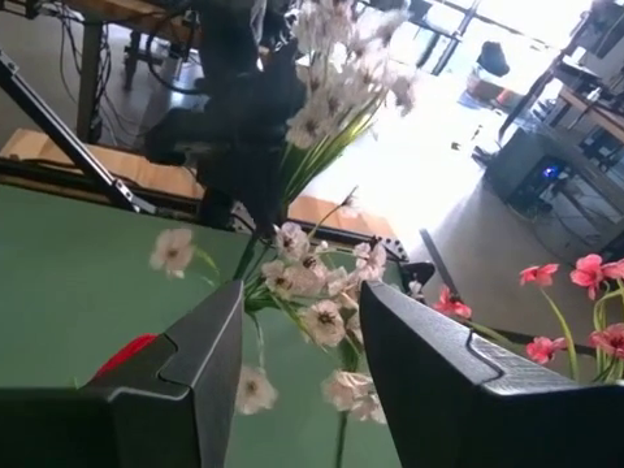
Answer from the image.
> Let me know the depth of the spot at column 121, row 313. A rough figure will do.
About 0.5 m.
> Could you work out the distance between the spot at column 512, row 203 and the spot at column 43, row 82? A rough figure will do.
About 3.5 m.
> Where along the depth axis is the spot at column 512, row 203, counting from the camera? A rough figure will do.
About 3.6 m.
